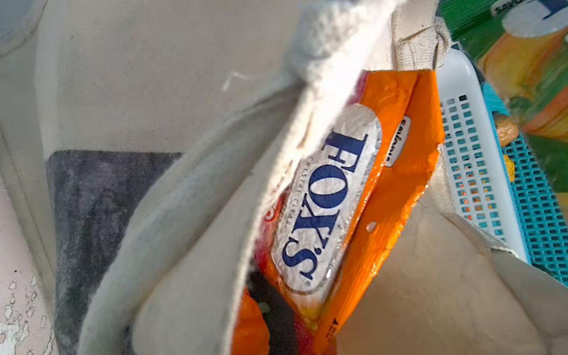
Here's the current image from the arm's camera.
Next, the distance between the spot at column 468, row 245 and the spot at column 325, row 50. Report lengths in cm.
23.0cm

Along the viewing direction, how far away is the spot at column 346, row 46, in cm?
6.6cm

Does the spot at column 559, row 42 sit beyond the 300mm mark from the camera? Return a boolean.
false

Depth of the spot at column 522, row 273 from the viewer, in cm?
23.2cm

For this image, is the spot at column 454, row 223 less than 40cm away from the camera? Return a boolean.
true

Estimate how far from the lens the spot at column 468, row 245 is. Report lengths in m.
0.262m

